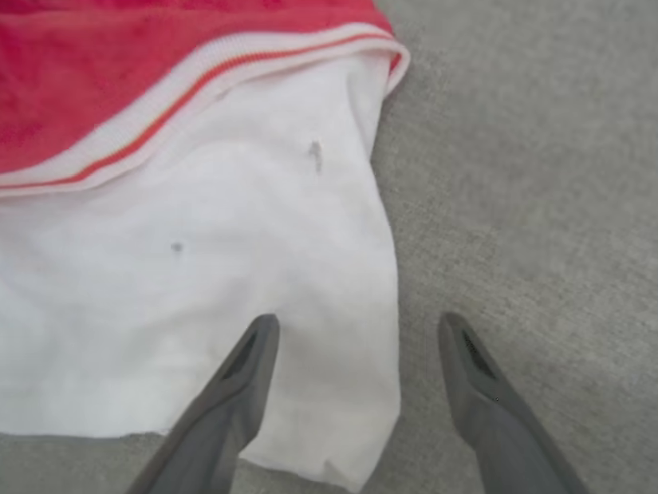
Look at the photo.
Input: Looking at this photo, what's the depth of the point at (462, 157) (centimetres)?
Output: 11.7 centimetres
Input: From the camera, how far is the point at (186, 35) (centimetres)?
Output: 11.9 centimetres
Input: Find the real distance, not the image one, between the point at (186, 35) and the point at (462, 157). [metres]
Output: 0.089 metres
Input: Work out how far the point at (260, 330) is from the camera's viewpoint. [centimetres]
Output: 9.9 centimetres
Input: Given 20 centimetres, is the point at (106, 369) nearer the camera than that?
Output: yes
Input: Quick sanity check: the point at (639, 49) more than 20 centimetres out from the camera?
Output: no
